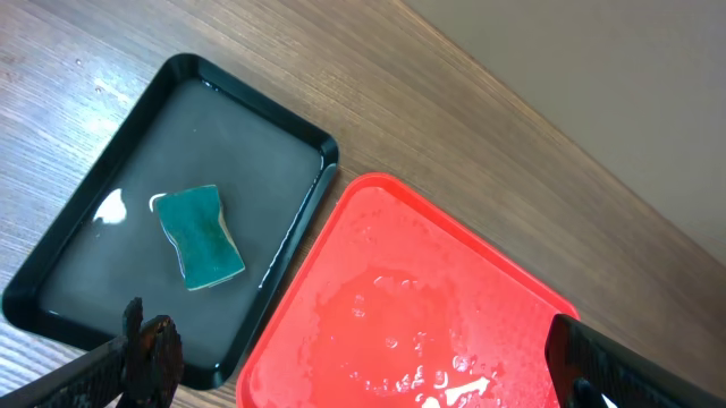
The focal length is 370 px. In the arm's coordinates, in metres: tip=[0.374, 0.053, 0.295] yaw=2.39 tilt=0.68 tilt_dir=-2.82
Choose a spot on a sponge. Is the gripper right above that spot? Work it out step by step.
Sponge: at (190, 207)
Where the gripper would land: (255, 273)
Gap right in the image ≈ -0.064 m
Gap up in the image ≈ 0.061 m
Image right, in the arm's axes = (cos(yaw), sin(yaw)) = (cos(2.39), sin(2.39)) = (-0.731, 0.683)
Image up, in the arm's axes = (-sin(yaw), cos(yaw)) = (-0.683, -0.731)
Move = gap right × image right + gap up × image up = -0.064 × (-0.731, 0.683) + 0.061 × (-0.683, -0.731) = (0.005, -0.088) m
Target = tip + move = (0.374, 0.053) + (0.005, -0.088) = (0.379, -0.035) m
Distance to move = √(0.005² + (-0.088)²) = 0.088 m
Lined up (within 0.02 m)? 0.088 ≥ 0.02, so no
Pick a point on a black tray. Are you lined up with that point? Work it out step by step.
Black tray: at (205, 134)
Where the gripper would land: (255, 273)
Gap right in the image ≈ -0.056 m
Gap up in the image ≈ 0.141 m
Image right, in the arm's axes = (cos(yaw), sin(yaw)) = (cos(2.39), sin(2.39)) = (-0.731, 0.683)
Image up, in the arm's axes = (-sin(yaw), cos(yaw)) = (-0.683, -0.731)
Move = gap right × image right + gap up × image up = -0.056 × (-0.731, 0.683) + 0.141 × (-0.683, -0.731) = (-0.055, -0.141) m
Target = tip + move = (0.374, 0.053) + (-0.055, -0.141) = (0.319, -0.088) m
Distance to move = √((-0.055)² + (-0.141)²) = 0.151 m
Lined up (within 0.02 m)? 0.151 ≥ 0.02, so no
